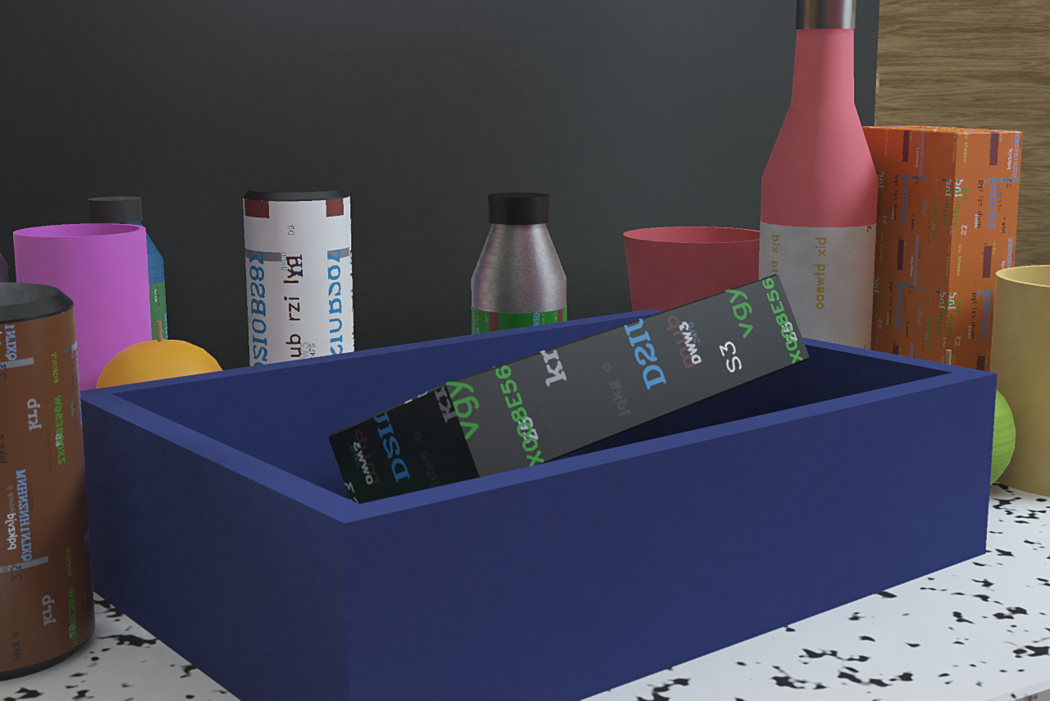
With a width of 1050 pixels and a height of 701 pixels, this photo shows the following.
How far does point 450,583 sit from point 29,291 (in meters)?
0.178

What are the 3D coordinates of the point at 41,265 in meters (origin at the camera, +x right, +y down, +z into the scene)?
(-0.247, -0.043, 0.712)

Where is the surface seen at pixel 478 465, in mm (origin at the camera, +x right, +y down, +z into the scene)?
(-16, 39, 467)

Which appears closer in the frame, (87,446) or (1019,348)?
(87,446)

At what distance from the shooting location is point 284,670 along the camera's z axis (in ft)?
1.345

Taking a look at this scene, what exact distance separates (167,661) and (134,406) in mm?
93

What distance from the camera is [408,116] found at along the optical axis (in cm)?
102.9

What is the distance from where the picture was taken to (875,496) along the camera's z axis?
1.691 ft

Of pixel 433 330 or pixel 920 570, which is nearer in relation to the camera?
pixel 920 570

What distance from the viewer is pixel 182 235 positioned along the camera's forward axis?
0.957 metres

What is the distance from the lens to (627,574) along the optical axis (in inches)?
17.34

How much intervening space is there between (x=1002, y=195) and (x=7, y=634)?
1.652 feet

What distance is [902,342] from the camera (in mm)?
733

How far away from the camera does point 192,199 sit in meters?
0.956

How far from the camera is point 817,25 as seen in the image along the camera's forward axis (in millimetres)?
706

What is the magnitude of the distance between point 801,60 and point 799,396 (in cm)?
19.5

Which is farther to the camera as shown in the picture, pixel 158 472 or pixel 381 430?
pixel 381 430
